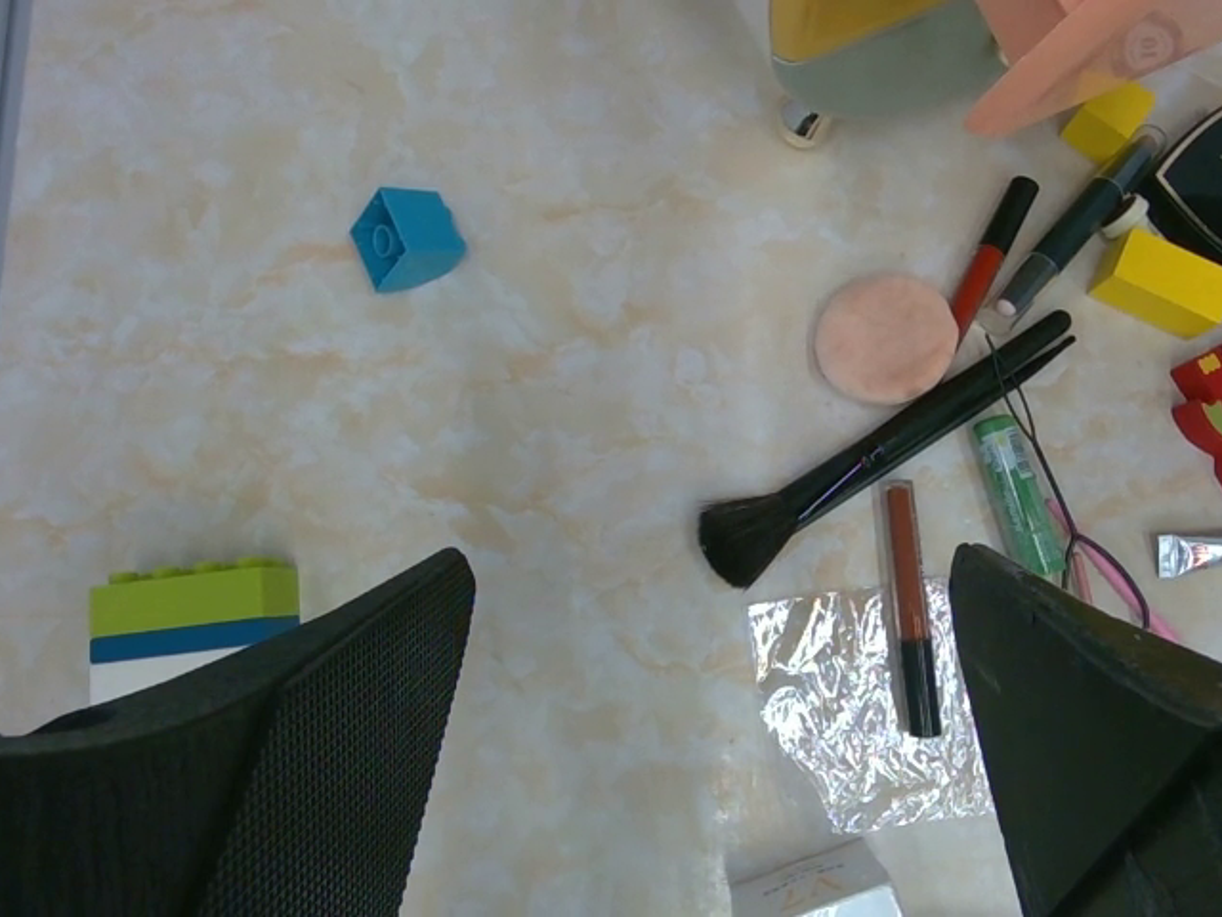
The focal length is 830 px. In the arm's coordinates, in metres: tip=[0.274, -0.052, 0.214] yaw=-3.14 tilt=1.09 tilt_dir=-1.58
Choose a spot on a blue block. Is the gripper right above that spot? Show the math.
Blue block: pixel (407, 239)
Going straight down, the gripper lands at: (694, 609)
Error right in the image ≈ -0.118 m
Error up in the image ≈ 0.145 m
Image right, in the arm's axes = (cos(yaw), sin(yaw)) = (cos(-3.14), sin(-3.14)) = (-1.000, -0.002)
Image up, in the arm's axes = (-sin(yaw), cos(yaw)) = (0.002, -1.000)
Move = error right × image right + error up × image up = -0.118 × (-1.000, -0.002) + 0.145 × (0.002, -1.000) = (0.118, -0.145) m
Target = tip + move = (0.274, -0.052) + (0.118, -0.145) = (0.392, -0.197) m
Length of the move = √(0.118² + (-0.145)²) = 0.187 m
Lined up (within 0.02 m)? 0.187 ≥ 0.02, so no
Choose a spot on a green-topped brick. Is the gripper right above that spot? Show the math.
Green-topped brick: pixel (159, 600)
Going straight down, the gripper lands at: (694, 609)
Error right in the image ≈ -0.200 m
Error up in the image ≈ 0.000 m
Image right, in the arm's axes = (cos(yaw), sin(yaw)) = (cos(-3.14), sin(-3.14)) = (-1.000, -0.002)
Image up, in the arm's axes = (-sin(yaw), cos(yaw)) = (0.002, -1.000)
Move = error right × image right + error up × image up = -0.200 × (-1.000, -0.002) + 0.000 × (0.002, -1.000) = (0.200, 0.000) m
Target = tip + move = (0.274, -0.052) + (0.200, 0.000) = (0.474, -0.052) m
Length of the move = √(0.200² + 0.000²) = 0.200 m
Lined up (within 0.02 m)? 0.200 ≥ 0.02, so no
